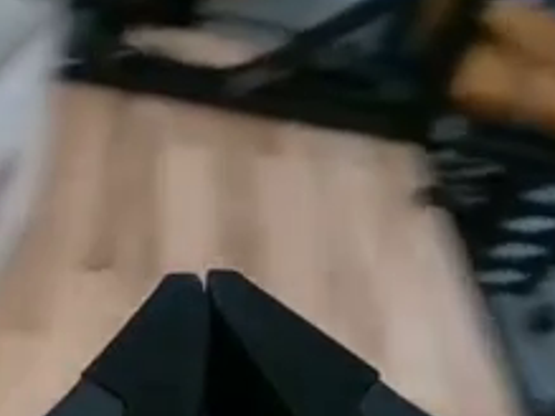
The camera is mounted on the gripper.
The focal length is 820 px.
I want to know how far pixel x=282, y=77 is from the camera. I need it in centimeters. Round it. Reply in plain English.
It's roughly 98 cm from the lens.
I want to know how far pixel x=383, y=90 is from the camera. I need it in centimeters. Round it. Reply in plain English.
It's roughly 99 cm from the lens.
I want to know how far pixel x=505, y=153 is from the camera. I need it in centimeters. Round it. Reply in plain English.
It's roughly 100 cm from the lens.
I want to know how far pixel x=391, y=331 is from the camera. I need it in centimeters. Round it. Reply in plain English.
It's roughly 71 cm from the lens.
I want to know how far pixel x=59, y=292 is from the camera. I need it in centimeters. Round it. Reply in plain English.
It's roughly 62 cm from the lens.
I want to know how far pixel x=424, y=90 is from the camera. I need it in centimeters. Round it. Reply in plain English.
It's roughly 95 cm from the lens.
